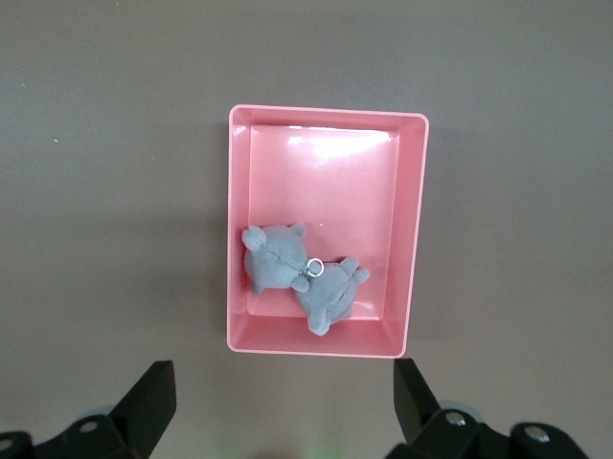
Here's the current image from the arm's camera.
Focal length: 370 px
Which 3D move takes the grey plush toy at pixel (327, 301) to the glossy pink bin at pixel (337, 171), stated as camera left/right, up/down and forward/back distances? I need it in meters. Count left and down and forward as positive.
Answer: (-0.017, -0.186, 0.037)
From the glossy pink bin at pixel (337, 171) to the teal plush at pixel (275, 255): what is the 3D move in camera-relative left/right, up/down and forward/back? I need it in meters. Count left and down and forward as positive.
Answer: (0.088, 0.122, -0.049)
